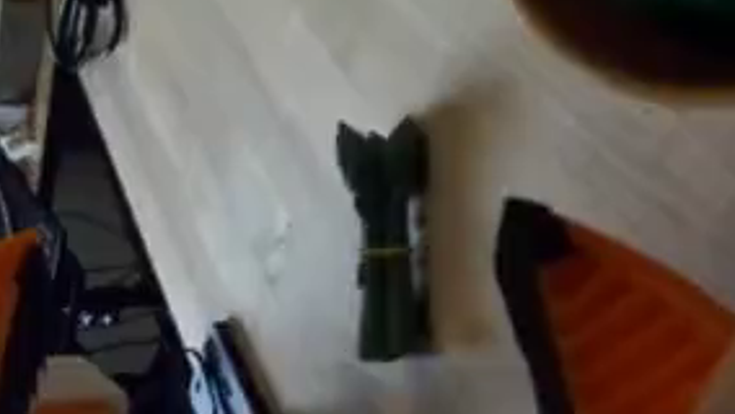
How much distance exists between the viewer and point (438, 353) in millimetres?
400

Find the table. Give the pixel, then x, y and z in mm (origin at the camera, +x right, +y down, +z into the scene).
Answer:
(270, 9), at (-57, -115, 549)

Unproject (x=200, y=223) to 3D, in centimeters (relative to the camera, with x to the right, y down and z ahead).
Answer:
(-11.5, 1.2, 64.0)

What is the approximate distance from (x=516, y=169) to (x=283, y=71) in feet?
0.692

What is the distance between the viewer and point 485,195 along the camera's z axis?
0.377 m

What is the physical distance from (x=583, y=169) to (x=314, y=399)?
0.734 feet

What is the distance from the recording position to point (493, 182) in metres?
0.372

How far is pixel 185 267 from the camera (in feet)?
2.199

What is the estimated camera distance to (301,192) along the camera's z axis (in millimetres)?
512

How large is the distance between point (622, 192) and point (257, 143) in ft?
0.939

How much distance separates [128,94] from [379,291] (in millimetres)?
464

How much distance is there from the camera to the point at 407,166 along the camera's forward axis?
1.340 ft

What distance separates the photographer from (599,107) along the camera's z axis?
327 mm

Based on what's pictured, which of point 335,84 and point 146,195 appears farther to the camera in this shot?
point 146,195

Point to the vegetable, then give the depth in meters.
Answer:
(386, 239), 0.406 meters

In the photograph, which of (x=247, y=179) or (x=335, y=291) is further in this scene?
(x=247, y=179)

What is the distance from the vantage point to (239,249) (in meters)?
0.585

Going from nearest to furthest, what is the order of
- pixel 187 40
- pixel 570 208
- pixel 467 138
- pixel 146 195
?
pixel 570 208
pixel 467 138
pixel 187 40
pixel 146 195

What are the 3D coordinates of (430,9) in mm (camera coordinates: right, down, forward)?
(26, -84, 412)
